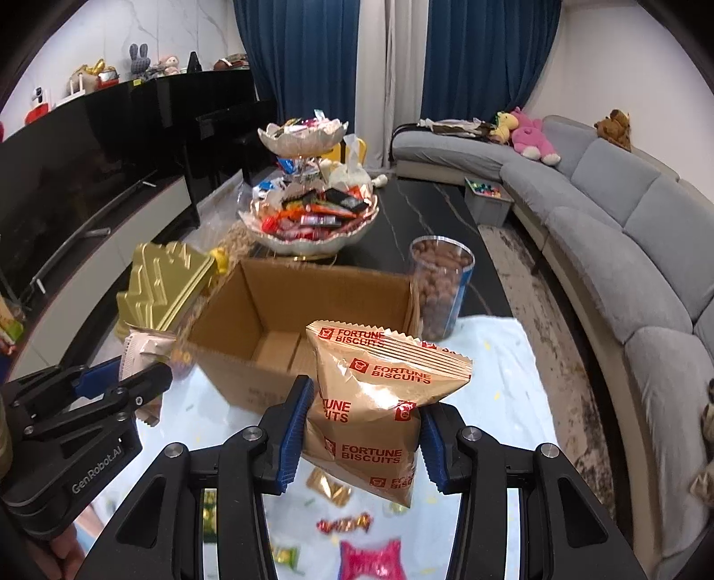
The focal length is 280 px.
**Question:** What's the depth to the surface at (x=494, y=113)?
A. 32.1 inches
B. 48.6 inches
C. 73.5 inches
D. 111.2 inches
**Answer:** C. 73.5 inches

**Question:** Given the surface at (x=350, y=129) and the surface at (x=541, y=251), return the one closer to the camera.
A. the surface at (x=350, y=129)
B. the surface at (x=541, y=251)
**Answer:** B. the surface at (x=541, y=251)

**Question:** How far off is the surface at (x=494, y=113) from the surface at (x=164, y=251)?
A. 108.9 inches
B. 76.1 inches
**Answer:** A. 108.9 inches

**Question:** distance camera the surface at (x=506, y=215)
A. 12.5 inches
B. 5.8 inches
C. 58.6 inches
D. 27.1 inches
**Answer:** C. 58.6 inches

